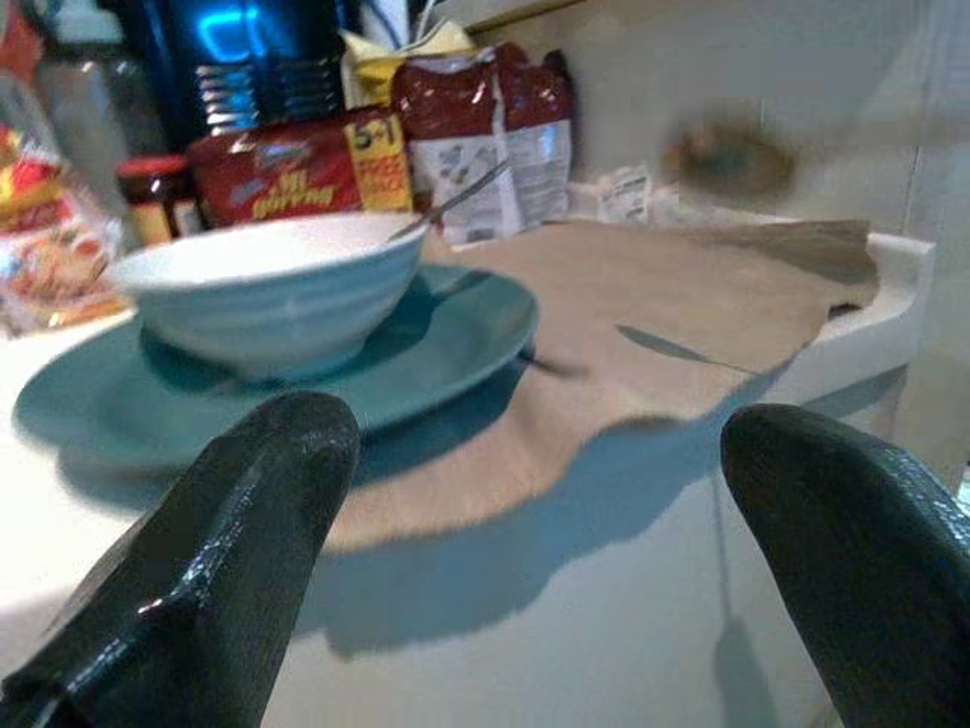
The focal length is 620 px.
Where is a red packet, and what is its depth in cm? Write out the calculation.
Location: (296, 163)
Edges: (195, 176), (406, 158)
Size in pixels = √((406 - 195)² + (176 - 158)²) = 212 px
True size ≈ 17.7 cm
Depth = focal length · true size / size in pixels = 620 · 17.7 / 212 = 51.8 cm
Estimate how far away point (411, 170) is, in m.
0.569
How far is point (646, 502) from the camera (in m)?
0.324
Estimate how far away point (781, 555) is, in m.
0.088
